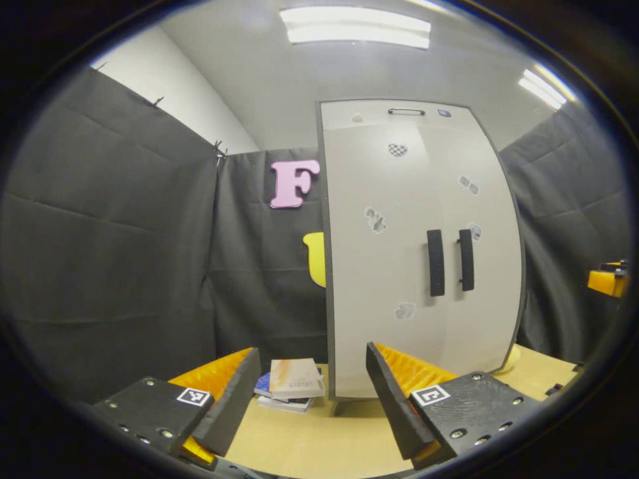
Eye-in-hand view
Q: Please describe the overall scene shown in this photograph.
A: A pale cabinet with two dark handles and several stickers stands on a light wooden surface, with a small stack of books or booklets beside it. Black fabric hangs around the area, with a pink letter and a partly hidden yellow shape against it. Two black and orange gripper fingers extend into the view from the bottom, and bright ceiling lights are visible above.
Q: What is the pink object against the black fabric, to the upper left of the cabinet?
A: A letter F
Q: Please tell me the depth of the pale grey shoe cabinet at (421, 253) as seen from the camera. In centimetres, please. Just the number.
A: 51.8
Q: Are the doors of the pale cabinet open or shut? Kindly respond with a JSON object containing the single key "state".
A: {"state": "shut"}
